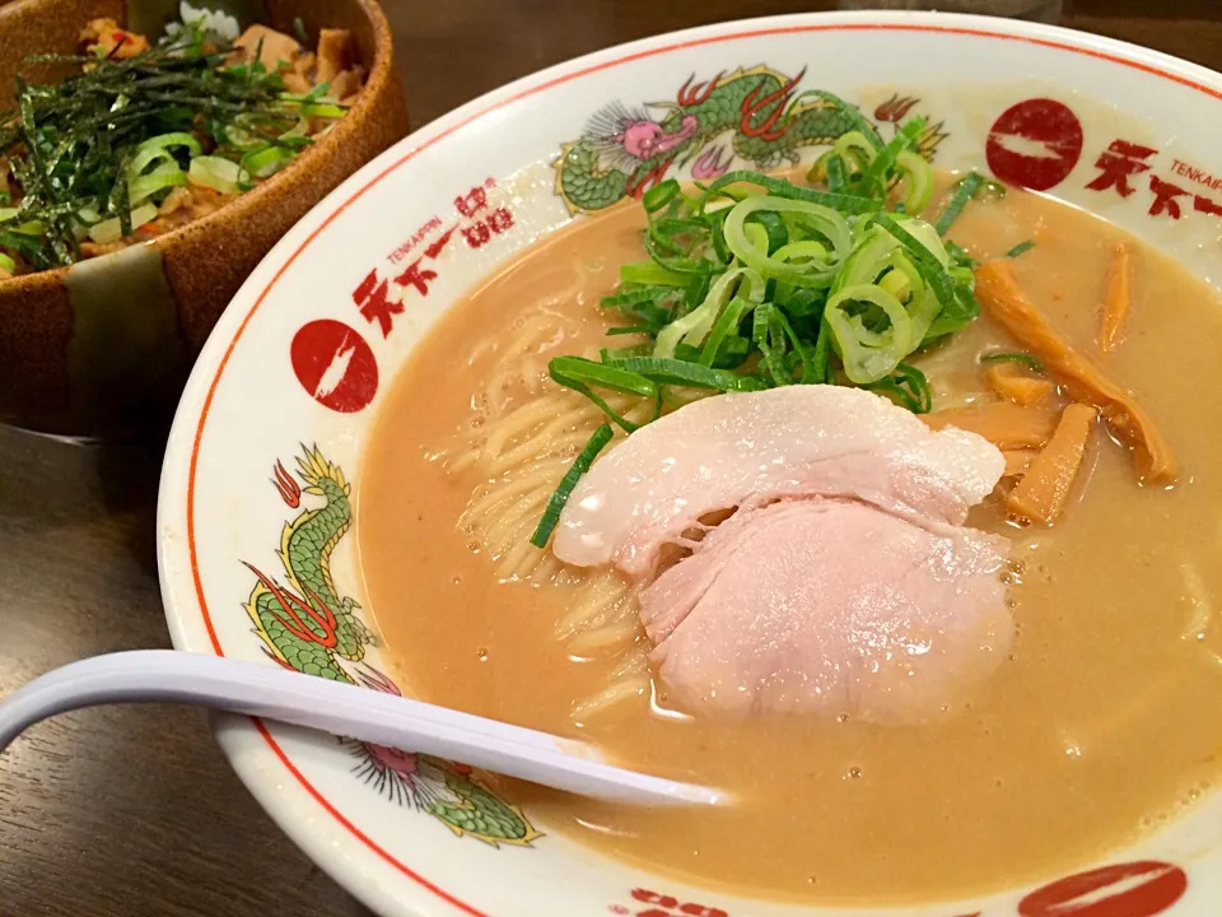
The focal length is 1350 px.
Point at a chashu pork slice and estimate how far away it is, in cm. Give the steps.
Pixel: (766, 469)
Opposite edges: (564, 507), (992, 446)
Size in pixels = sqrt((992 - 564)^2 + (507 - 446)^2) = 432 px
Physical size: about 6.7 cm
Depth = focal length * physical size / size in pixels = 1350 * 6.7 / 432 = 20.9 cm
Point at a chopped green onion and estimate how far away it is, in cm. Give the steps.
Pixel: (686, 373)
Opposite edges: (606, 364), (765, 386)
Size in pixels = sqrt((765 - 606)^2 + (386 - 364)^2) = 161 px
Physical size: about 2.6 cm
Depth = focal length * physical size / size in pixels = 1350 * 2.6 / 161 = 21.8 cm
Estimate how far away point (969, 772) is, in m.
0.184
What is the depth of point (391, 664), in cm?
20.1
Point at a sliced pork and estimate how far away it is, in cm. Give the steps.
Pixel: (802, 554)
Opposite edges: (573, 493), (1008, 611)
Size in pixels = sqrt((1008 - 573)^2 + (611 - 493)^2) = 451 px
Physical size: about 6.8 cm
Depth = focal length * physical size / size in pixels = 1350 * 6.8 / 451 = 20.4 cm
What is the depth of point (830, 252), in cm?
22.7
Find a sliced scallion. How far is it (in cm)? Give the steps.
Pixel: (569, 485)
Opposite edges: (532, 544), (606, 424)
Size in pixels = sqrt((606 - 532)^2 + (544 - 424)^2) = 141 px
Physical size: about 2.2 cm
Depth = focal length * physical size / size in pixels = 1350 * 2.2 / 141 = 21.1 cm
